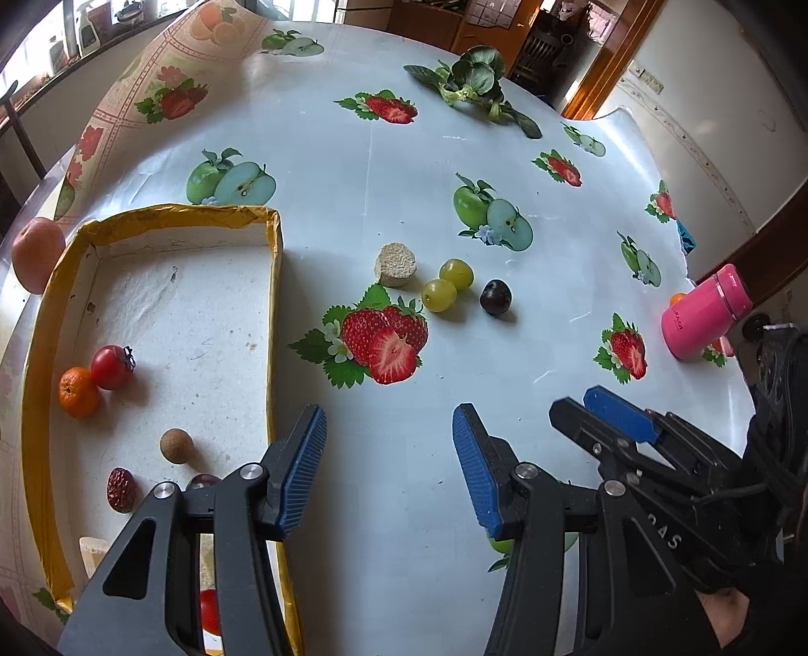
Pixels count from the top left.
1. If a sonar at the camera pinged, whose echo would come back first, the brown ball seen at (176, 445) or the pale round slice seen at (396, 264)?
the brown ball
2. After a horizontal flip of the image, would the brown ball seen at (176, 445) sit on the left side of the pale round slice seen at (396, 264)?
no
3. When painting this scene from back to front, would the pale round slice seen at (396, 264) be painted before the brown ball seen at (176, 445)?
yes
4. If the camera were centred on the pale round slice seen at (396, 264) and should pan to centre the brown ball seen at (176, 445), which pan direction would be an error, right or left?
right
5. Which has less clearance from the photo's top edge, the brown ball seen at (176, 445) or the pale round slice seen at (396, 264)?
the pale round slice
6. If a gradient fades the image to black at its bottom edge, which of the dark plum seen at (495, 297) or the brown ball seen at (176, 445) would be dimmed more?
the brown ball
